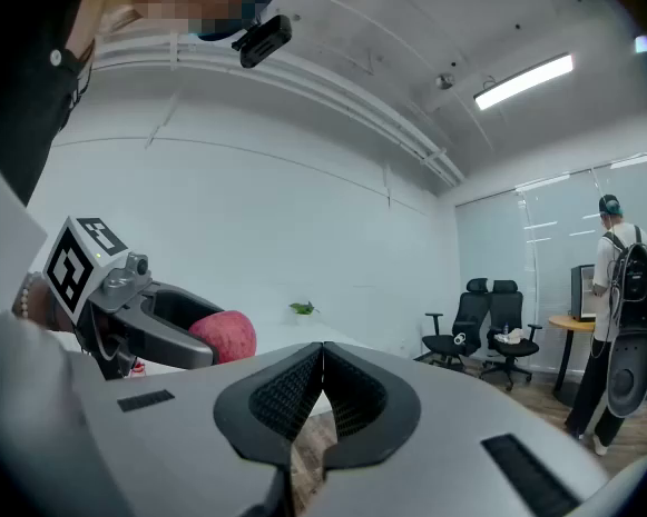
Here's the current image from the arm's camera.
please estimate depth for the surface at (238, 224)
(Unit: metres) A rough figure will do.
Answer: About 1.11 metres.
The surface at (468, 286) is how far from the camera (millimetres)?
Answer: Roughly 1640 millimetres.
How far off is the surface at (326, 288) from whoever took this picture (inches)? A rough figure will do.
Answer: I'd estimate 55 inches.
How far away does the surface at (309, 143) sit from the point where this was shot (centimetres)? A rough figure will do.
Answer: About 142 centimetres from the camera.
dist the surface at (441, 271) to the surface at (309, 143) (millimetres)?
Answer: About 2499 millimetres apart.
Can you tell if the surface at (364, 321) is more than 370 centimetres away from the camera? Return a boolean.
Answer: False
